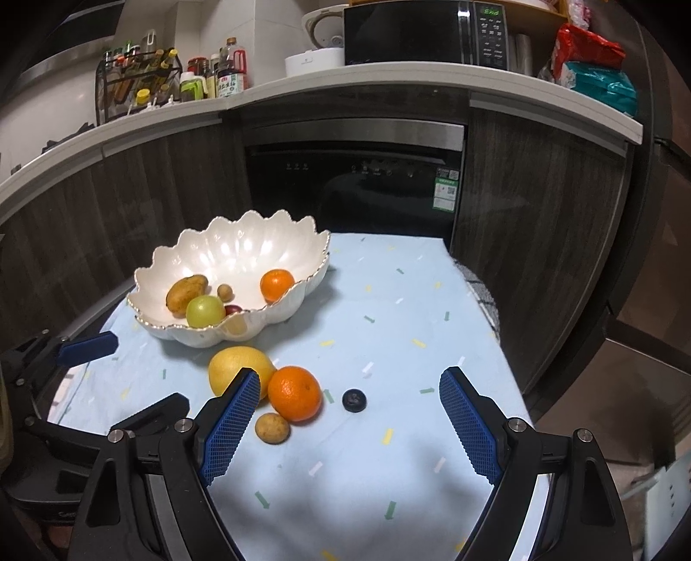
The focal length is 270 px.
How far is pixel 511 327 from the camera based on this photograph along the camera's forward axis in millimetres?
529

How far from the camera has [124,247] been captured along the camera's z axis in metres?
0.459

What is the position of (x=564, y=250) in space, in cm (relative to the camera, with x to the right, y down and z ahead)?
(40.8, -8.8, 37.6)

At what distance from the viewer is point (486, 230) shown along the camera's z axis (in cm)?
45.2

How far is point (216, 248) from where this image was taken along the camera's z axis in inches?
15.69

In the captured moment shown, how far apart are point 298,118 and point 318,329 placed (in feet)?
1.650

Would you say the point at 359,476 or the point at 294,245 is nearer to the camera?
the point at 359,476

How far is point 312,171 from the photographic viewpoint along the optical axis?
0.575 metres

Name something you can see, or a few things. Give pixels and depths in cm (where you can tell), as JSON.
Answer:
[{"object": "white scalloped bowl", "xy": [242, 241], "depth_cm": 41.1}, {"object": "dark blueberry", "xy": [354, 400], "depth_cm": 21.3}, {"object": "small tan fruit", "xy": [271, 428], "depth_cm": 18.2}, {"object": "white counter", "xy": [388, 77], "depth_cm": 34.7}, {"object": "big yellow citrus", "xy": [235, 367]}]

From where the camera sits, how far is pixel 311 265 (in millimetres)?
350

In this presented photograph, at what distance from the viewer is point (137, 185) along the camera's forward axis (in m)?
0.434

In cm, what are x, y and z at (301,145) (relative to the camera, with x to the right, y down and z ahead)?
(-11.2, -35.9, 54.9)

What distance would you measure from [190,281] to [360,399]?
26.6 centimetres

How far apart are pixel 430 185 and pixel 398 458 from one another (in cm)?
45.7

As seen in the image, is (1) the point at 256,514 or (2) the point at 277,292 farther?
(2) the point at 277,292

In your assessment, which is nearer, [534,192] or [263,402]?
[263,402]

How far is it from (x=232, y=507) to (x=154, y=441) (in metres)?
0.137

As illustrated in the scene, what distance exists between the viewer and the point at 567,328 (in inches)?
17.43
